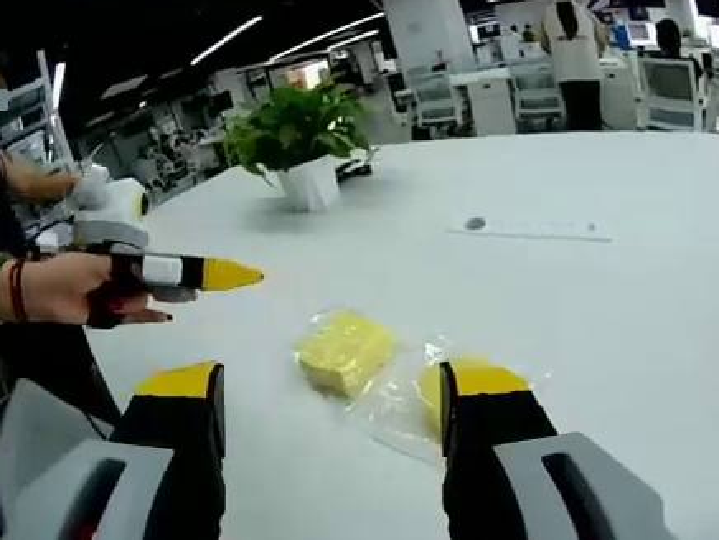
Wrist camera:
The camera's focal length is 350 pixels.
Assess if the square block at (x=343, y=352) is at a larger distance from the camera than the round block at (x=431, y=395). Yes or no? Yes.
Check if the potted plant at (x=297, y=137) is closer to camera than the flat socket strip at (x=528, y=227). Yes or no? No.
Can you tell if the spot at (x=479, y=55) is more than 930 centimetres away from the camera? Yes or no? No.
